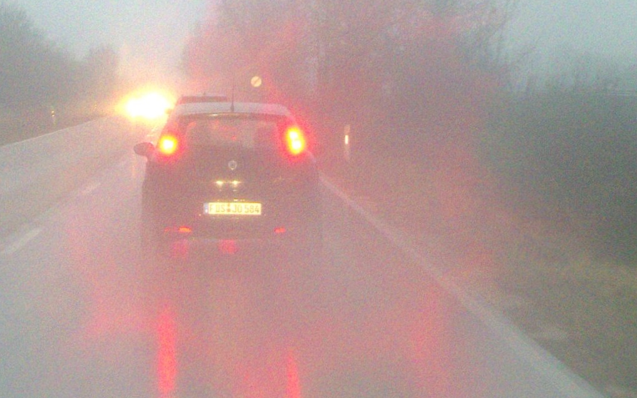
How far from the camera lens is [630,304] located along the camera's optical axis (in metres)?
14.8

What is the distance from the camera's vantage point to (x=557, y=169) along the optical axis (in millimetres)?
35774

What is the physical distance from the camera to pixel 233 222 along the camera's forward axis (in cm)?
1857

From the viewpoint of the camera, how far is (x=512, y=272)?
1822 centimetres

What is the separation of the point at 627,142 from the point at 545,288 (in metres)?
18.9

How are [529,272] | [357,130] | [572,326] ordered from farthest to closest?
[357,130] > [529,272] > [572,326]

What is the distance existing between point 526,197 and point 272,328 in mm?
22187

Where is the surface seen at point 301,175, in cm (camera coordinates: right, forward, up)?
(-15, 1858, 20)

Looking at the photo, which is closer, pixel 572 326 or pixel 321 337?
pixel 572 326

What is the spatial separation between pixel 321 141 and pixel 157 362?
239cm

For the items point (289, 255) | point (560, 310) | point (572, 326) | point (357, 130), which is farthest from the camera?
point (357, 130)

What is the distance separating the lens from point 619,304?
14835 millimetres

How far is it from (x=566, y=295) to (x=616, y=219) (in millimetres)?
18475

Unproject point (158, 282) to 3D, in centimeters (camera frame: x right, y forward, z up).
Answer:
(-138, 1854, -72)

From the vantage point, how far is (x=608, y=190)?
34137mm

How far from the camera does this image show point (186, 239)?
61.1 feet

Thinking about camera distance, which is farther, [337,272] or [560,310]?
[337,272]

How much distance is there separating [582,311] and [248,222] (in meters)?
4.35

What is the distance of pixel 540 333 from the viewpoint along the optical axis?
1424cm

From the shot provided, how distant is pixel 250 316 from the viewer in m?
18.6

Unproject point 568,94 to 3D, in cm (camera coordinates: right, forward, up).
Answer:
(459, 3955, 191)

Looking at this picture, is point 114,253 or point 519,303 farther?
point 114,253

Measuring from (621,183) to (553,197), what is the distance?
247cm
